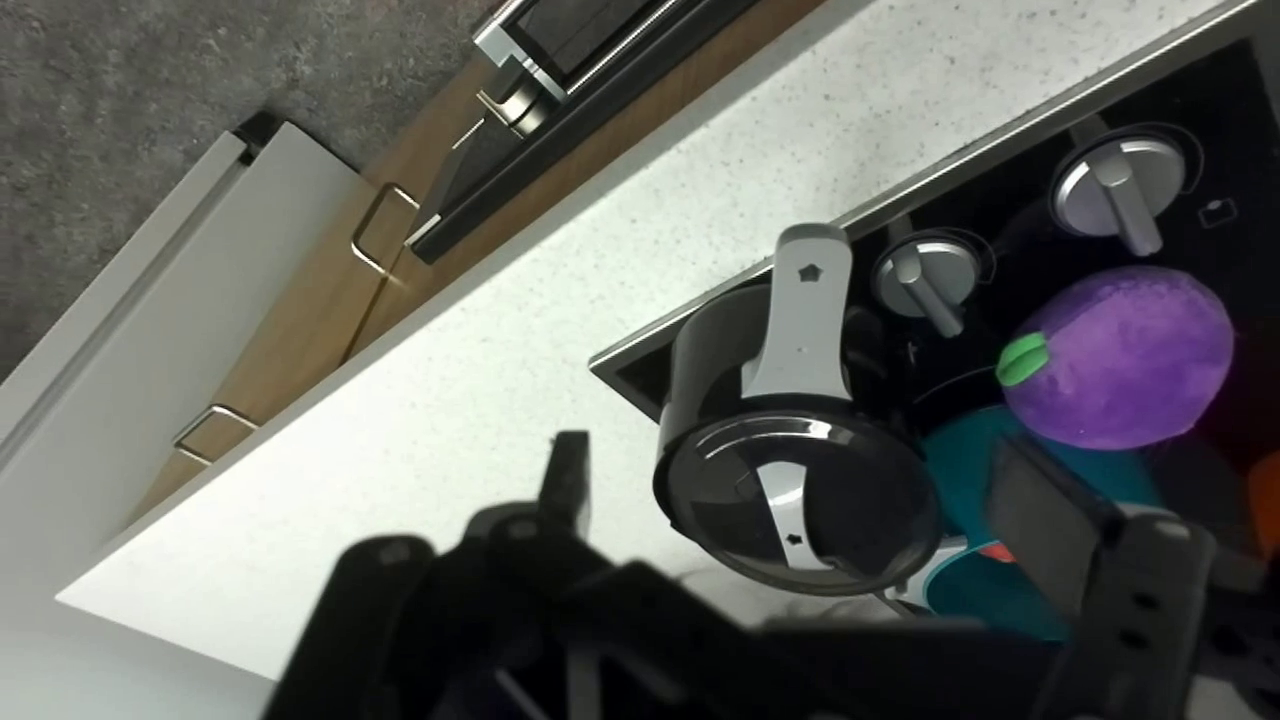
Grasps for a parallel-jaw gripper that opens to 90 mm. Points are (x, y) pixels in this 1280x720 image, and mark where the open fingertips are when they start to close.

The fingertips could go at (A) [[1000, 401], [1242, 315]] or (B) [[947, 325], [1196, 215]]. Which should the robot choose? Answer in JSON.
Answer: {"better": "A", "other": "misses"}

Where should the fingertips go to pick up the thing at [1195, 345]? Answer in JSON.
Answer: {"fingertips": [[988, 384], [1238, 305]]}

